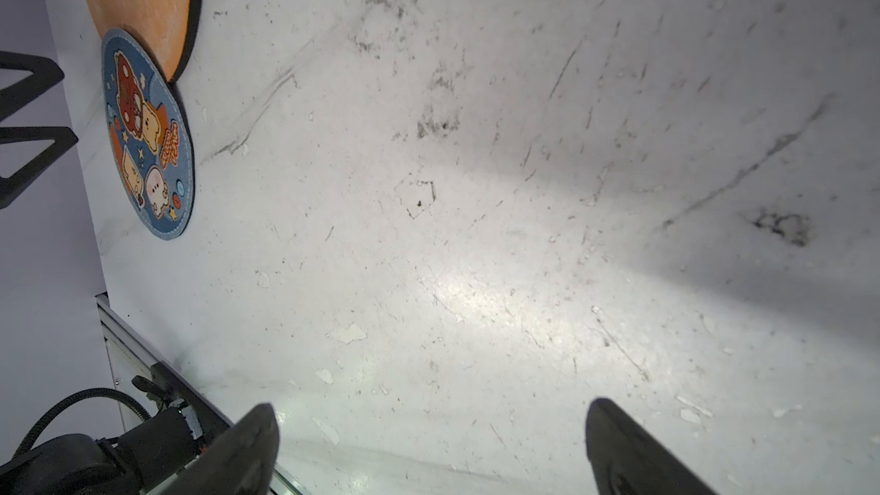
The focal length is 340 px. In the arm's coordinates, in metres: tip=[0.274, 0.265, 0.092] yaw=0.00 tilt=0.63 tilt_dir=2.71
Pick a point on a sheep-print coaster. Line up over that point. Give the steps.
Sheep-print coaster: at (146, 125)
Spot straight below the gripper: (524, 313)
Offset right in the picture ≈ -0.358 m
Offset up in the picture ≈ 0.087 m
Picture right, in the arm's axes = (cos(yaw), sin(yaw)) = (cos(0.00), sin(0.00)) = (1.000, 0.000)
Picture up, in the arm's axes = (-sin(yaw), cos(yaw)) = (0.000, 1.000)
Move = offset right × picture right + offset up × picture up = -0.358 × (1.000, 0.000) + 0.087 × (0.000, 1.000) = (-0.358, 0.087) m
Goal = tip + move = (0.274, 0.265) + (-0.358, 0.087) = (-0.084, 0.352) m
Distance to move = √((-0.358)² + 0.087²) = 0.368 m
Lined up before moving (within 0.02 m)? 0.368 ≥ 0.02, so no
